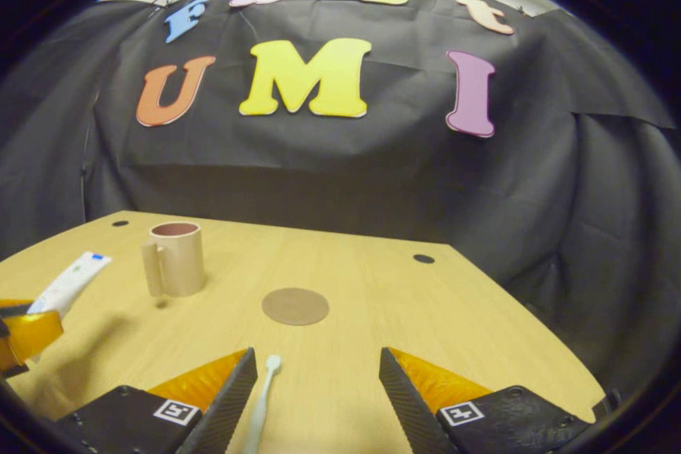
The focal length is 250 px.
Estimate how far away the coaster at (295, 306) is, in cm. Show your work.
Real span ≈ 9.4 cm
Opposite edges: (261, 306), (329, 306)
Span in the image = 329 - 261 = 68 px
Depth = focal length × real span / span in the image = 250 × 9.4 / 68 = 34.6 cm
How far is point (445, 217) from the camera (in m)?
0.642
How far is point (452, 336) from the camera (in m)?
0.282
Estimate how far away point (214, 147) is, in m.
0.635
